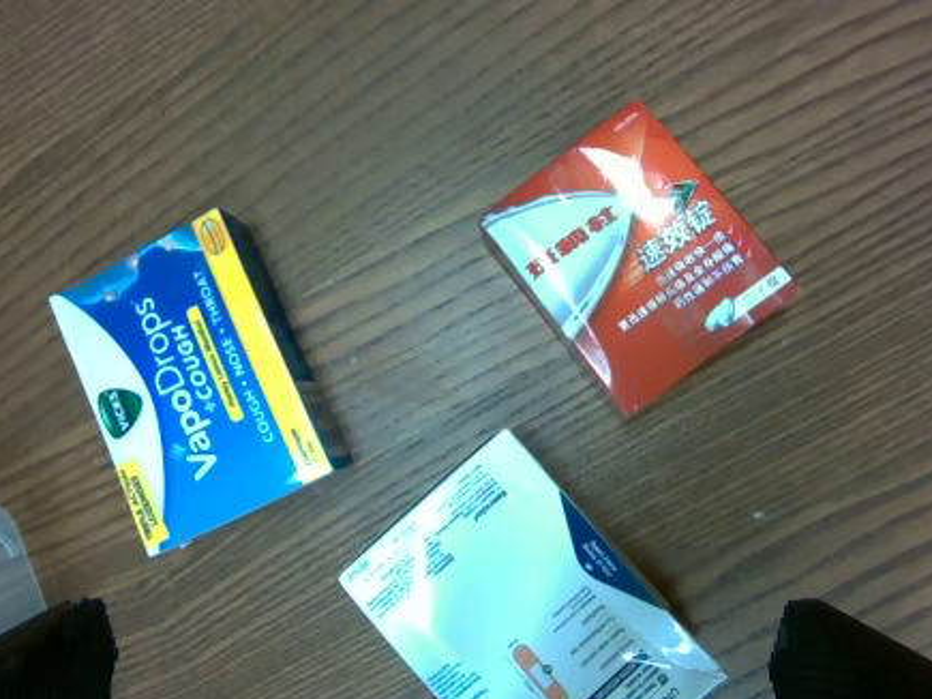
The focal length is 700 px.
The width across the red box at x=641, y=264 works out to 7 cm.
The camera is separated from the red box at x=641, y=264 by 24 cm.
